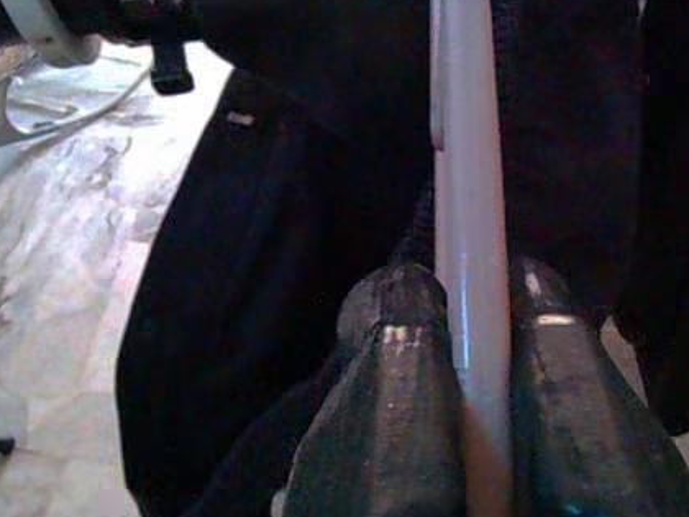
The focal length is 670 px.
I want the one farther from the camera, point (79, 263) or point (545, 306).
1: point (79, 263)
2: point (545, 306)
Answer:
1
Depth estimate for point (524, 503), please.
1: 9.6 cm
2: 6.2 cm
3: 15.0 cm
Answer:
2
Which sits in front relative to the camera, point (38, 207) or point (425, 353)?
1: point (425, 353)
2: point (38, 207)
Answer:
1
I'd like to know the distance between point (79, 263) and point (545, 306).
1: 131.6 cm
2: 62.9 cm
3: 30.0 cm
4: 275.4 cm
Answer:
1
